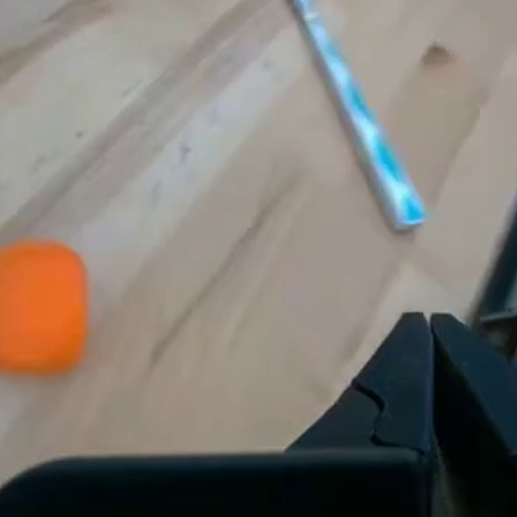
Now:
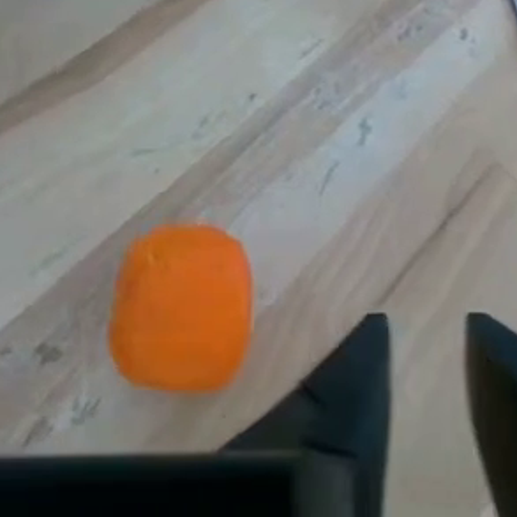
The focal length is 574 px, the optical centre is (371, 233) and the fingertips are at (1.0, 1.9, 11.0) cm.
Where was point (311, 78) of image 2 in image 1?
[133, 113]
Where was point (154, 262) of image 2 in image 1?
[1, 273]
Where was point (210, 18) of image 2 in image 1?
[37, 71]
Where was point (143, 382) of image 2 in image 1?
[7, 375]
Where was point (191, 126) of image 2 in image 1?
[29, 162]
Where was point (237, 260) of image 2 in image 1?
[78, 268]
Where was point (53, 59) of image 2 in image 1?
out of view
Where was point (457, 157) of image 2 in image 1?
[266, 166]
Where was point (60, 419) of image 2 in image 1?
out of view
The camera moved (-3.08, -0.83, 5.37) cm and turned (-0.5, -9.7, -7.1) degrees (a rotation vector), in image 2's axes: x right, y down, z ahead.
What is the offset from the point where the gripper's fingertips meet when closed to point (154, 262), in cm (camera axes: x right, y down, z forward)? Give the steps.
Match in image 1: (1, 273)
Lens distortion: small
Corrected for the turn = (1, 273) rotated by (0.5, 9.7, 7.1) degrees = (124, 228)
Disparity in y = 228 − 262 = -34 px
Pixels from centre = 228 − 233 = -5 px
Depth = (focal length × move down − pixels from centre × move ahead) ÷ disparity = (574 × (-0.83) − (-5) × 5.37) ÷ (-34) = (-476.42 − (-26.85)) ÷ (-34) = -449.57 ÷ (-34) = 13.2 cm
Right of the camera = (x − centre x) × depth ÷ focal length = (154 − 371) × 13.2 ÷ 574 = -5.0 cm
Down from the camera = (y − centre y) × depth ÷ focal length = (262 − 233) × 13.2 ÷ 574 = 0.7 cm
From the fingertips = (right, down, depth) − fingertips = (-5.0, 0.7, 13.2) − (1.0, 1.9, 11.0) = (-6.0, -1.2, 2.2) cm
Between the fingers? no
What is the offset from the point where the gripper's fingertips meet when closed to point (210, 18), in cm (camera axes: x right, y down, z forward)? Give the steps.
Match in image 1: (37, 71)
Lens distortion: small, but the parallax is too slight for a reliable depth
Depth by eye ≈ 19.1 cm
Right of the camera = (x − centre x) × depth ÷ focal length = (210 − 371) × 19.1 ÷ 574 = -5.4 cm
Down from the camera = (y − centre y) × depth ÷ focal length = (18 − 233) × 19.1 ÷ 574 = -7.2 cm
From the fingertips = (right, down, depth) − fingertips = (-5.4, -7.2, 19.1) − (1.0, 1.9, 11.0) = (-6.4, -9.1, 8.1) cm
Between the fingers? no
